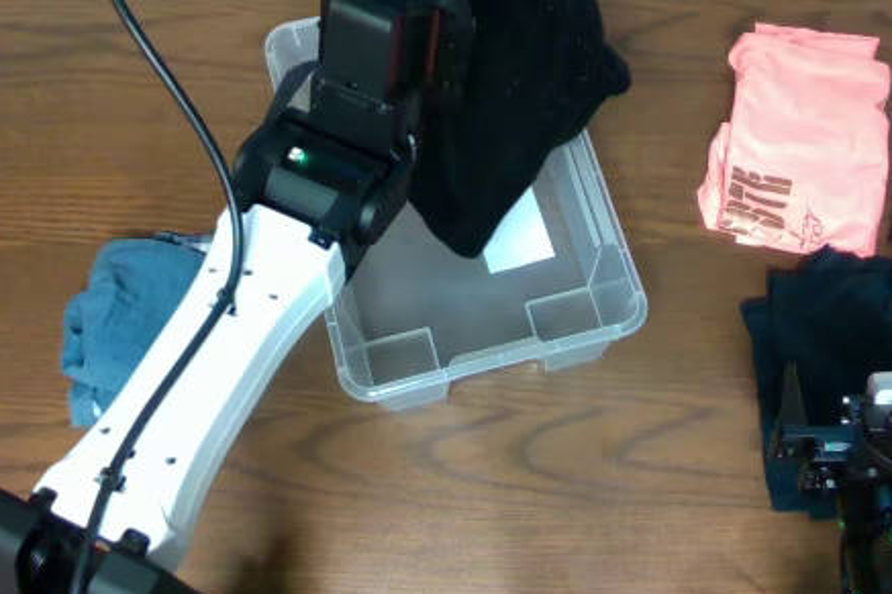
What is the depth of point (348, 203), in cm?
48.5
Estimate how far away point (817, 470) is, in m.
0.713
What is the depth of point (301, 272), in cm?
47.0
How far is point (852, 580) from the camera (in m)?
0.667
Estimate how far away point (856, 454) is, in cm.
69.5
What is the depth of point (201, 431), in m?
0.435
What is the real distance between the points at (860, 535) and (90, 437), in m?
0.531
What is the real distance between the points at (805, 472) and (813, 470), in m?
0.007
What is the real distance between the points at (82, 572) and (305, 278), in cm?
18.1
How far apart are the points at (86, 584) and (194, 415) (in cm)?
10.6
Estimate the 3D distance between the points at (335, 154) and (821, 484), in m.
0.474
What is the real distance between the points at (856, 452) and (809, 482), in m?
0.051
